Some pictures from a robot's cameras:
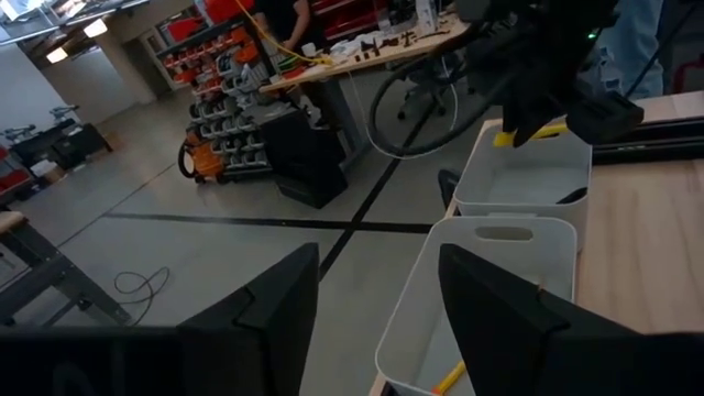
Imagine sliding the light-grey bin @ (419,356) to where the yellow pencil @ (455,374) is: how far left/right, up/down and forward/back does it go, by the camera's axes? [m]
Right by 0.029 meters, then down by 0.006 meters, then back by 0.025 meters
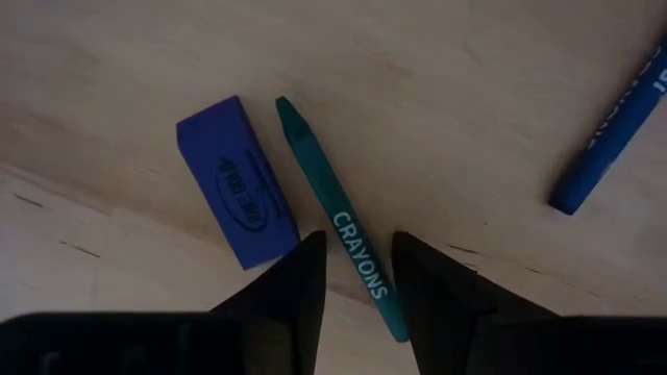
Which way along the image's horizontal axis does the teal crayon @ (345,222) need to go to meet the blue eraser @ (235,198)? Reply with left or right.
Left
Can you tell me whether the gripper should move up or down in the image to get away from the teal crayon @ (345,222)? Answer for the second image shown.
Down
